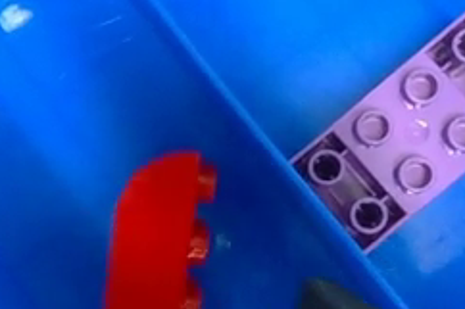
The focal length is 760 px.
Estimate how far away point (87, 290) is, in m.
0.225
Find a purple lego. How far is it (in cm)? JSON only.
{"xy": [460, 95], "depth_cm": 19.3}
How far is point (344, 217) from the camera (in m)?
0.196
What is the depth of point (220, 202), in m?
0.221
